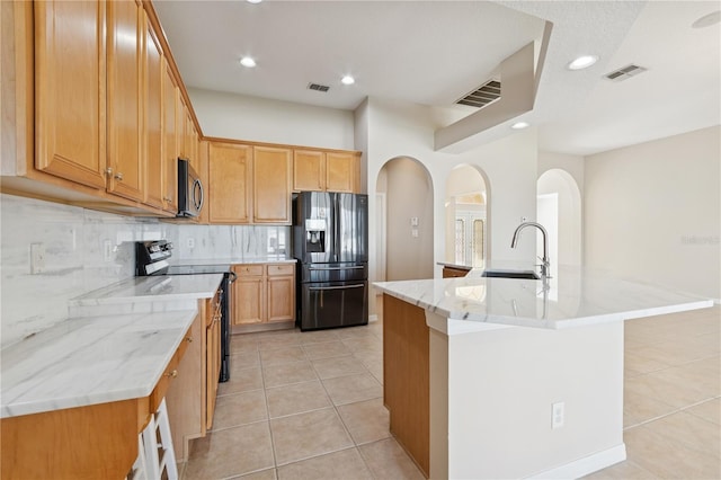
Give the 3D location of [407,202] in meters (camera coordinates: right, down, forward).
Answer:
(0.81, -0.65, 5.62)

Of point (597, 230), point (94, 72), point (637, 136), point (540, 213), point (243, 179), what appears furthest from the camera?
point (540, 213)

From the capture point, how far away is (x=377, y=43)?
10.6 feet

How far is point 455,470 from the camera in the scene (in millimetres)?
1397

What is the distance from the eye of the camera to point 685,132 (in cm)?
582

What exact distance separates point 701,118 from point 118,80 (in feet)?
25.0

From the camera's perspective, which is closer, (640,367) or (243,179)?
(640,367)

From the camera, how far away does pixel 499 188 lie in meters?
5.09

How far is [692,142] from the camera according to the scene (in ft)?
18.9

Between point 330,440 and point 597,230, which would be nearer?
point 330,440

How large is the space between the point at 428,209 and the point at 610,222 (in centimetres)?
494

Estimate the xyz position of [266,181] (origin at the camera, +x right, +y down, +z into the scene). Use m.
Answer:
(-1.26, -0.78, 4.33)

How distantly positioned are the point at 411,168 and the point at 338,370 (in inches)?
145

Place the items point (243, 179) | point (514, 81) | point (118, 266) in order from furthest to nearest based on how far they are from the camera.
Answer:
point (243, 179) → point (514, 81) → point (118, 266)

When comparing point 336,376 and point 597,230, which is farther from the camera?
point 597,230

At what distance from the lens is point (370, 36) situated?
3111 millimetres

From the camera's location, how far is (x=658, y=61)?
11.4 ft

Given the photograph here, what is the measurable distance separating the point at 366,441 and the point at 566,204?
27.1 ft

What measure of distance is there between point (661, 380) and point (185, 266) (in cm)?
438

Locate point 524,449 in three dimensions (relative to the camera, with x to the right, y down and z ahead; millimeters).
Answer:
(771, 983, 1524)

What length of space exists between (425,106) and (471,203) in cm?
326

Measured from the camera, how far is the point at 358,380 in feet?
9.09

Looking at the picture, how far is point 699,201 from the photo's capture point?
5.62 meters
